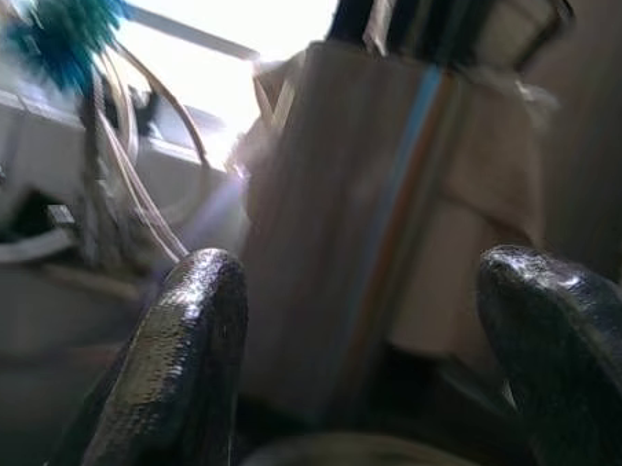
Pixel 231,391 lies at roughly 8.3 cm from the camera.
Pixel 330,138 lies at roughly 33.8 cm from the camera.
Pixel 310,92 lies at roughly 34.7 cm from the camera.
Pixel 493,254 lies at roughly 9.6 cm from the camera.
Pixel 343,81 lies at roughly 33.8 cm from the camera.
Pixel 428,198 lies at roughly 34.2 cm from the camera.
